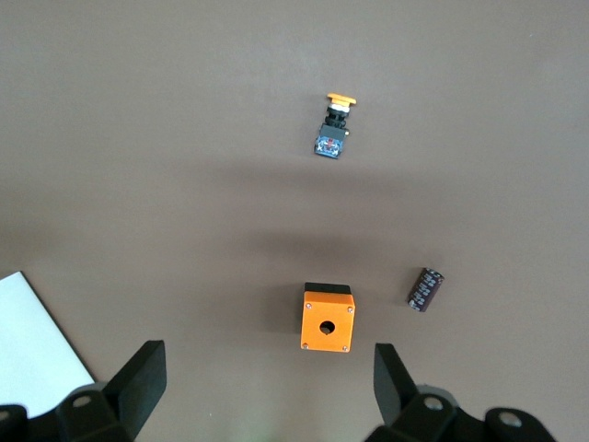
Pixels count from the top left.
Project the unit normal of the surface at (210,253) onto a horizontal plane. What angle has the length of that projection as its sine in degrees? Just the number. 0
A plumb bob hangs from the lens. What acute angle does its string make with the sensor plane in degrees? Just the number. 74
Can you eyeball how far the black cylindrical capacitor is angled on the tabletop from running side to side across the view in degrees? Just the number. 66
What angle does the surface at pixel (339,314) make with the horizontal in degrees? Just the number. 1
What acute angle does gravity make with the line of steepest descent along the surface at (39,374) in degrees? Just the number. 2
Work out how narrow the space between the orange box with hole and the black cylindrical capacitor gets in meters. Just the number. 0.09
